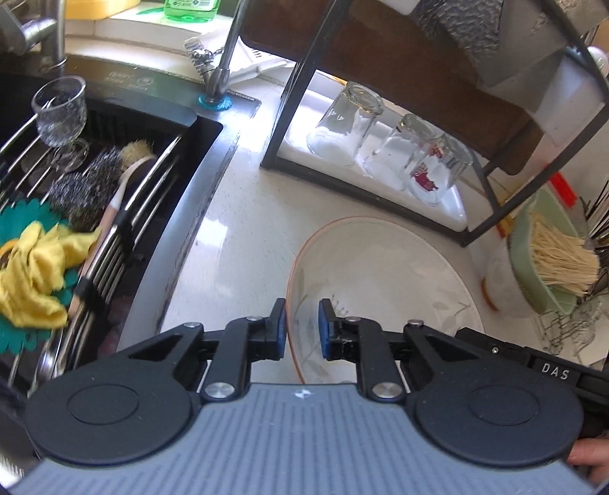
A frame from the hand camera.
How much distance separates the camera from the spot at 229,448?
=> Depth: 0.041m.
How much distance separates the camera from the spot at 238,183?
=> Depth: 0.256m.
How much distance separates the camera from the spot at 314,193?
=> Depth: 0.288m.
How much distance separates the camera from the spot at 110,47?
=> Depth: 0.295m.
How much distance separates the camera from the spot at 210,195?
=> Depth: 0.238m.
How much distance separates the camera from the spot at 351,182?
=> Depth: 0.299m.
